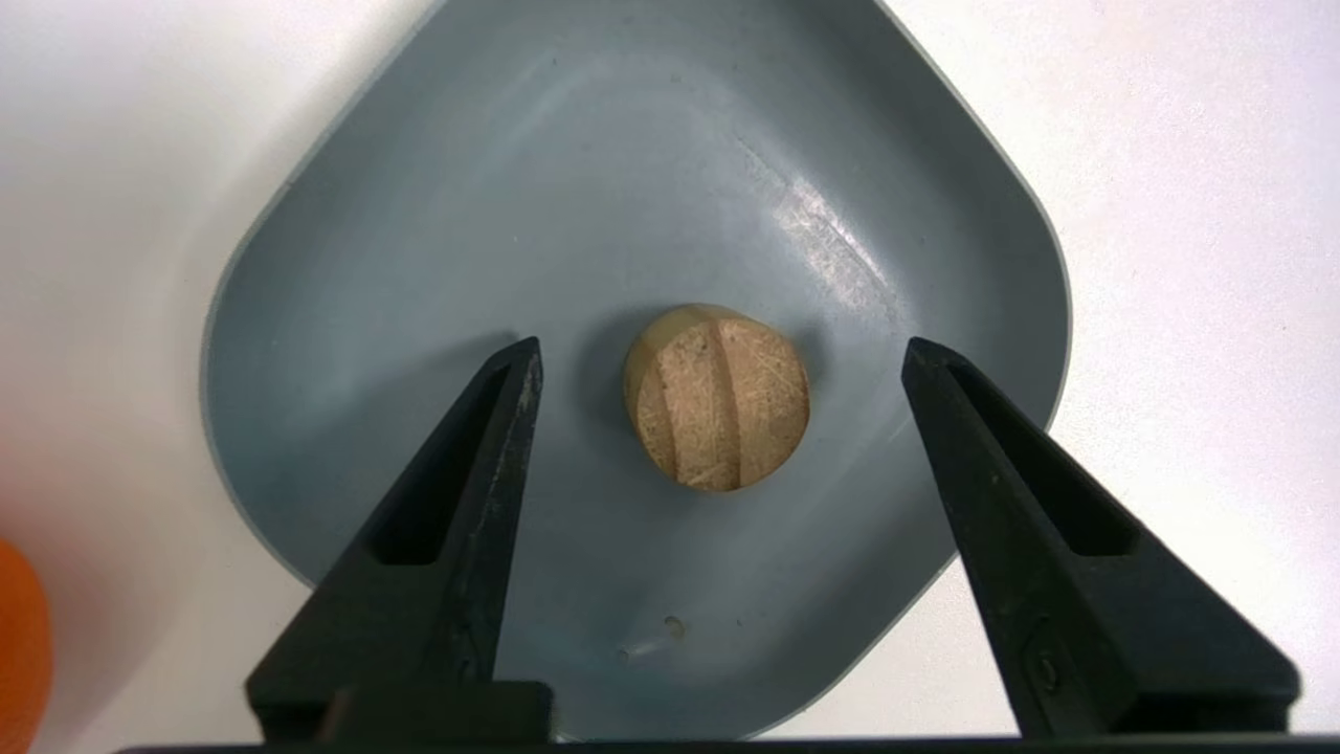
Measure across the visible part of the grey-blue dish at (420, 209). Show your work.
Physical size ≈ 13.8 cm
Opposite edges: (362, 95), (930, 581)
Size in the image = √((930 - 362)² + (581 - 95)²) = 748 px
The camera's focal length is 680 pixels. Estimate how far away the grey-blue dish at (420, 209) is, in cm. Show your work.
Depth = focal length × physical size / size in the image = 680 × 13.8 / 748 = 12.5 cm
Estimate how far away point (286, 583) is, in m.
0.138
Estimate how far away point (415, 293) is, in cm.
12.4
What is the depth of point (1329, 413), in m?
0.180
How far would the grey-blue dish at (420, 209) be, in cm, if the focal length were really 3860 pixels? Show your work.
Depth = focal length × physical size / size in the image = 3860 × 13.8 / 748 = 71.2 cm
